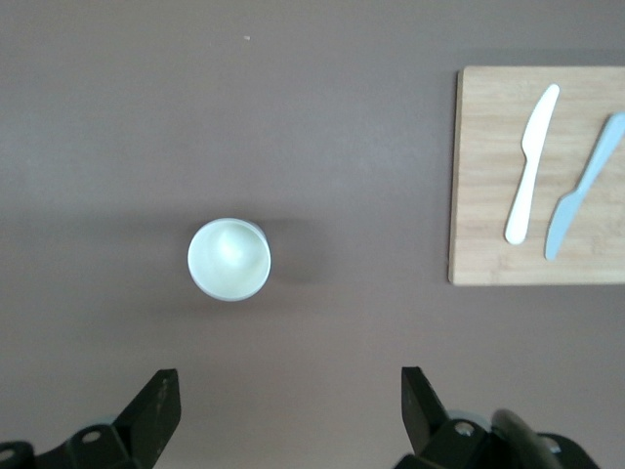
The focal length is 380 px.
### What depth does the camera see the spot at (467, 166) at? Answer in metres. Digits only.
0.411

### Please tell me the depth of the spot at (527, 285) as seen from the camera. Answer in metres. Digits only.
0.446

### Locate the cup and estimate the distance from the camera (metres).
(229, 258), 0.380 metres

